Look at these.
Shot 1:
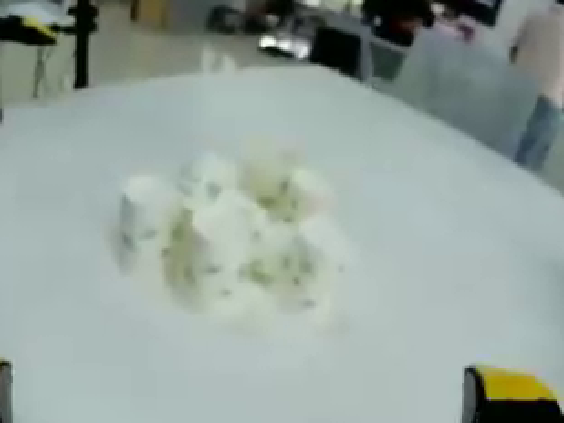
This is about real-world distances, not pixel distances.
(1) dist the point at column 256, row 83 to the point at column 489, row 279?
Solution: They're about 0.726m apart.
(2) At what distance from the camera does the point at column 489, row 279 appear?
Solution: It's about 0.479m away.
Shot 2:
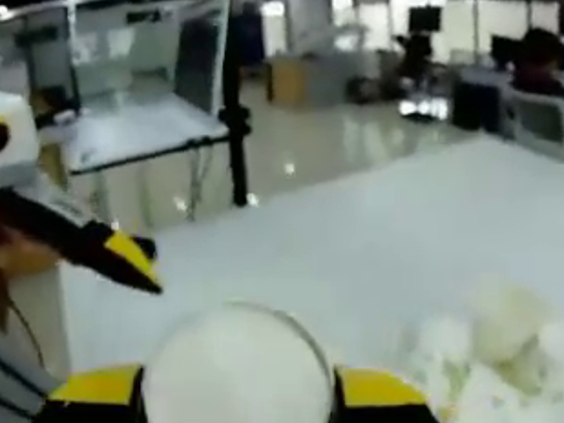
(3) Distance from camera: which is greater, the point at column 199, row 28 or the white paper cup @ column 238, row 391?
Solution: That would be the point at column 199, row 28.
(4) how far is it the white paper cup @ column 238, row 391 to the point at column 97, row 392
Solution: 0.036m
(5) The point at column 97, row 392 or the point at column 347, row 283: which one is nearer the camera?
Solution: The point at column 97, row 392 is the nearer one.
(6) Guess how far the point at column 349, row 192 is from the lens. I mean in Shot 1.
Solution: I'd estimate 0.579m.
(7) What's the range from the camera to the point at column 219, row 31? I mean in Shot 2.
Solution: 0.568m or so.
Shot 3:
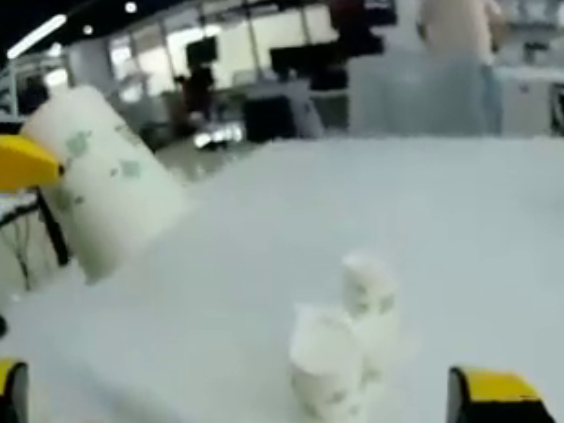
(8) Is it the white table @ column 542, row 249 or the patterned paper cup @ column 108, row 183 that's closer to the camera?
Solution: The patterned paper cup is in front.
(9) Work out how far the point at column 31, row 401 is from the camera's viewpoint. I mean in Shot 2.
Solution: That's 0.267m.
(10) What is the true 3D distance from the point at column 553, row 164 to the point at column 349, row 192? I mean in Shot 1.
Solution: 2.513m
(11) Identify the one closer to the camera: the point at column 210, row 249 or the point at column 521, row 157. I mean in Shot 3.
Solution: The point at column 210, row 249 is nearer.
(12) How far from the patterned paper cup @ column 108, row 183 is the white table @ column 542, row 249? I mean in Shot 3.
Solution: roughly 0.560m
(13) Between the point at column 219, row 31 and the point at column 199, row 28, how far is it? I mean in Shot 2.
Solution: Just about 0.124m.
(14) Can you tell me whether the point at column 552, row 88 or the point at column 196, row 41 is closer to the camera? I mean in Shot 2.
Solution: Closer: the point at column 196, row 41
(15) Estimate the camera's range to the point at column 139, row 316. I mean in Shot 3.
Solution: Close to 0.493m.
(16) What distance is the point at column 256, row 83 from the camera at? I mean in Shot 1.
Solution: 0.953m, roughly.
